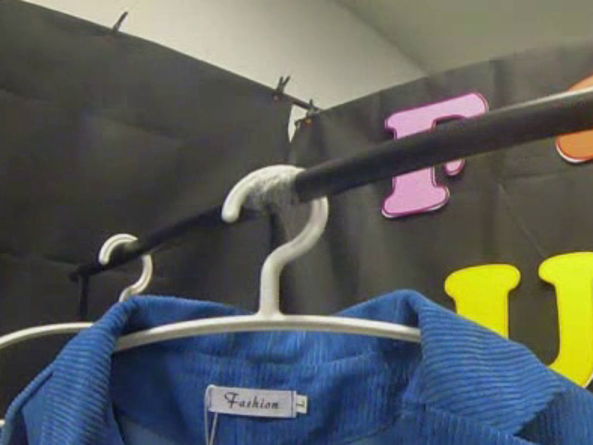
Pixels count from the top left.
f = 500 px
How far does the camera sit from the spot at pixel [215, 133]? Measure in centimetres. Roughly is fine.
130 cm

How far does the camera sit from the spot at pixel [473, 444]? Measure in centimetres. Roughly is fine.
17 cm

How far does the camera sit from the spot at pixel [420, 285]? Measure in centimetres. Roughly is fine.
94 cm

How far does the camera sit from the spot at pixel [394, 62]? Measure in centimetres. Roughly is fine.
268 cm

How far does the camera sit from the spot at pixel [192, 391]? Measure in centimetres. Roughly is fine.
25 cm

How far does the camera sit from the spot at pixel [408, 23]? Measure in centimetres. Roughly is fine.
253 cm

